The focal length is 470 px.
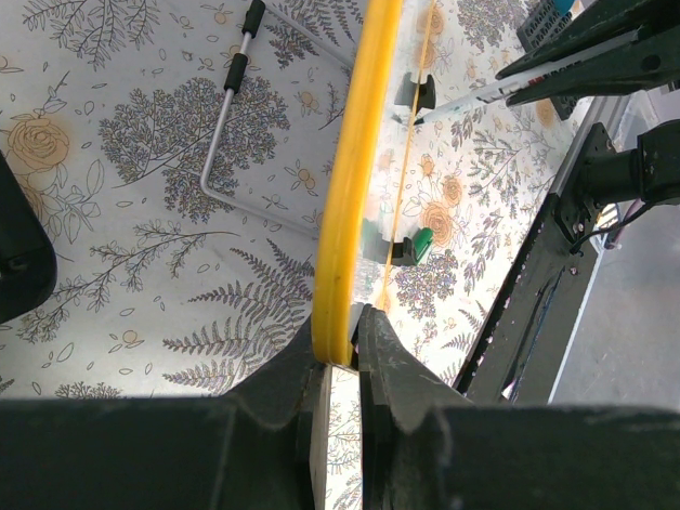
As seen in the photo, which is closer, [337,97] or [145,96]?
[145,96]

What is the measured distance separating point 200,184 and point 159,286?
0.070m

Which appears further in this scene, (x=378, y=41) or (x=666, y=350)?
(x=666, y=350)

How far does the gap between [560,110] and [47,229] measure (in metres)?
0.579

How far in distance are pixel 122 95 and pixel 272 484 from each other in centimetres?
29.0

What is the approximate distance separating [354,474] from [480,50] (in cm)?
44.2

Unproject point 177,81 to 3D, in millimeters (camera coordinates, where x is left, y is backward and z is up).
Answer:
(103, -300, 110)

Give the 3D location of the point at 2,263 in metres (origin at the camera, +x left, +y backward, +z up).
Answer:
(0.158, -0.221, -0.004)

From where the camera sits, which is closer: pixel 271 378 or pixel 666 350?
pixel 271 378

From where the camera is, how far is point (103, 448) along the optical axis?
32 millimetres

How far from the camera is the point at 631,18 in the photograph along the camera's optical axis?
224 millimetres

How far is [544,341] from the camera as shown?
1.678 ft

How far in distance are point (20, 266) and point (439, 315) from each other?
31.5cm

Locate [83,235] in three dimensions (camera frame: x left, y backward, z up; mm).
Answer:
(141, -260, 11)

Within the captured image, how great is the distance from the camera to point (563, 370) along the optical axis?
529 mm

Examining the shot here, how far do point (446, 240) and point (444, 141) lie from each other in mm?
98

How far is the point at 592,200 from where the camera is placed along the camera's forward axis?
1.938ft

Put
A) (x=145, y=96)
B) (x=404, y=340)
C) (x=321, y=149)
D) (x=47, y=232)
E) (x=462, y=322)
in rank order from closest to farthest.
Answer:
1. (x=47, y=232)
2. (x=145, y=96)
3. (x=321, y=149)
4. (x=404, y=340)
5. (x=462, y=322)

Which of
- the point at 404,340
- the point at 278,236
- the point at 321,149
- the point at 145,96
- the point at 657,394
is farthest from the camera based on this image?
the point at 657,394

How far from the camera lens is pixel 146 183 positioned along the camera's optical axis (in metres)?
0.283

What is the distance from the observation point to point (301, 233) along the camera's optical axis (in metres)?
0.343

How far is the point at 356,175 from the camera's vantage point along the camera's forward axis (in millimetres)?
86

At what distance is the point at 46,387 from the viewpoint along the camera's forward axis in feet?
0.795
